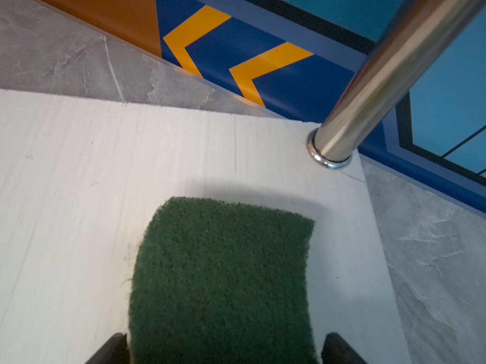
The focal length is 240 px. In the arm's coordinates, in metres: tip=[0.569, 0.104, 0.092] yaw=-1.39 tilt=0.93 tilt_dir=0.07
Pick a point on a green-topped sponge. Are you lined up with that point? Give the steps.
Green-topped sponge: at (220, 268)
Where the gripper would land, going straight down: (232, 348)
Gap right in the picture ≈ -0.007 m
Gap up in the picture ≈ 0.026 m
Picture right, in the arm's axes = (cos(yaw), sin(yaw)) = (cos(-1.39), sin(-1.39)) = (0.180, -0.984)
Picture up, in the arm's axes = (-sin(yaw), cos(yaw)) = (0.984, 0.180)
Move = gap right × picture right + gap up × picture up = -0.007 × (0.180, -0.984) + 0.026 × (0.984, 0.180) = (0.024, 0.012) m
Target = tip + move = (0.569, 0.104) + (0.024, 0.012) = (0.593, 0.116) m
Length of the move = √(0.024² + 0.012²) = 0.027 m
Lined up (within 0.02 m)? 0.027 ≥ 0.02, so no
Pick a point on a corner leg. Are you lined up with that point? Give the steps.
Corner leg: at (362, 85)
Where the gripper would land, going straight down: (232, 348)
Gap right in the picture ≈ 0.058 m
Gap up in the picture ≈ 0.106 m
Picture right, in the arm's axes = (cos(yaw), sin(yaw)) = (cos(-1.39), sin(-1.39)) = (0.180, -0.984)
Picture up, in the arm's axes = (-sin(yaw), cos(yaw)) = (0.984, 0.180)
Move = gap right × picture right + gap up × picture up = 0.058 × (0.180, -0.984) + 0.106 × (0.984, 0.180) = (0.115, -0.038) m
Target = tip + move = (0.569, 0.104) + (0.115, -0.038) = (0.684, 0.066) m
Length of the move = √(0.115² + (-0.038)²) = 0.121 m
Lined up (within 0.02 m)? 0.121 ≥ 0.02, so no
